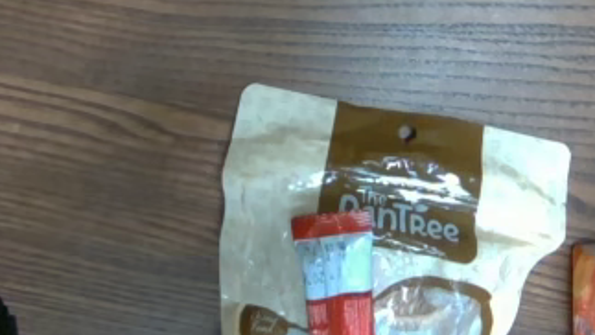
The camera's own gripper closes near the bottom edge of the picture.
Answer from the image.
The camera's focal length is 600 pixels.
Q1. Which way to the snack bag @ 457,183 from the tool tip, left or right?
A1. right

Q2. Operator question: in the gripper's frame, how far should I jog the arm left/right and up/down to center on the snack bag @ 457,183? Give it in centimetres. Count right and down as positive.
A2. [6.0, 7.0]

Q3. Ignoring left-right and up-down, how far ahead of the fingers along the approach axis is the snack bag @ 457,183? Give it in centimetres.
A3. 15.5

